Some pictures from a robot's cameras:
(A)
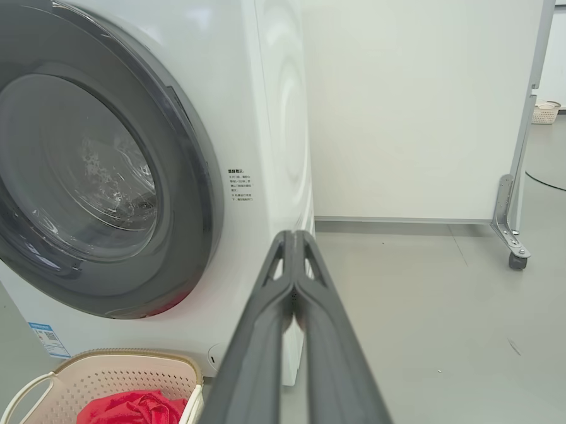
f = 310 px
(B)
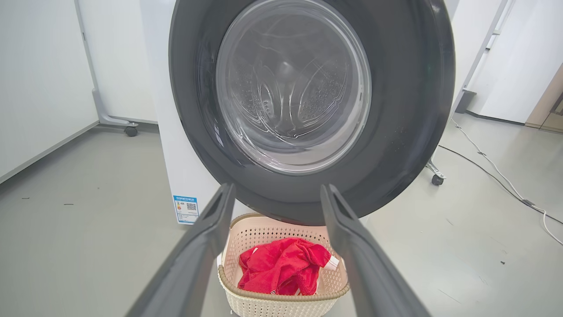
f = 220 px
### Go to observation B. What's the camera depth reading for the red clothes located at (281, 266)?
Approximately 434 mm

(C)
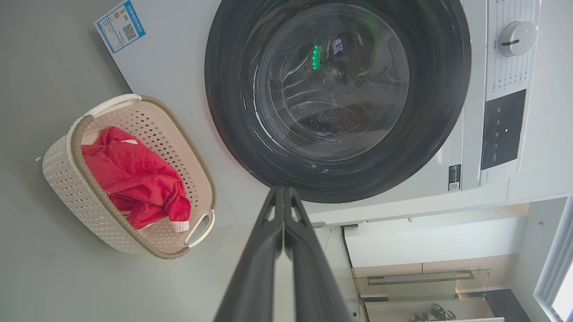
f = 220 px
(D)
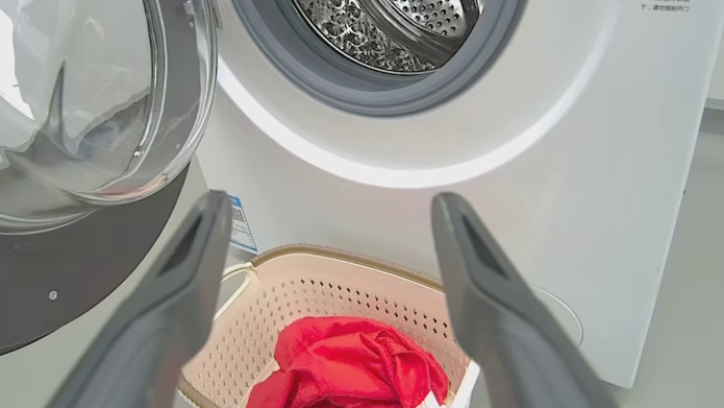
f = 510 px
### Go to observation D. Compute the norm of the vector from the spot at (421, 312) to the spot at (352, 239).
Approximately 126 mm

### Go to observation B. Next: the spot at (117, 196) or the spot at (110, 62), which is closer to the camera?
The spot at (117, 196)

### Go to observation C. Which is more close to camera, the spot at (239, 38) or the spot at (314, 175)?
The spot at (239, 38)

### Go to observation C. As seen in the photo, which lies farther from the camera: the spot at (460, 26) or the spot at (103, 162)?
The spot at (103, 162)

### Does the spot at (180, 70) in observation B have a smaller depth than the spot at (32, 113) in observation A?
Yep

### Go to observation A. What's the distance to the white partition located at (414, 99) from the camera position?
Approximately 900 mm

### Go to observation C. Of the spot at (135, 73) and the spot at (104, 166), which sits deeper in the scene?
The spot at (135, 73)

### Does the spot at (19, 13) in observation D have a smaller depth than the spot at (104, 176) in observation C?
Yep

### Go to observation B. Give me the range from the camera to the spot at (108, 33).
Approximately 800 mm

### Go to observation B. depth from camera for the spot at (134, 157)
Approximately 845 mm

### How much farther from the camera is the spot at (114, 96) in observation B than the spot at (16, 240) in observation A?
479 mm

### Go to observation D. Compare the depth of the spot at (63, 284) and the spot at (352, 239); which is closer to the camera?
The spot at (63, 284)

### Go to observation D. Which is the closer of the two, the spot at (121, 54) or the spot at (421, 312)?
The spot at (121, 54)

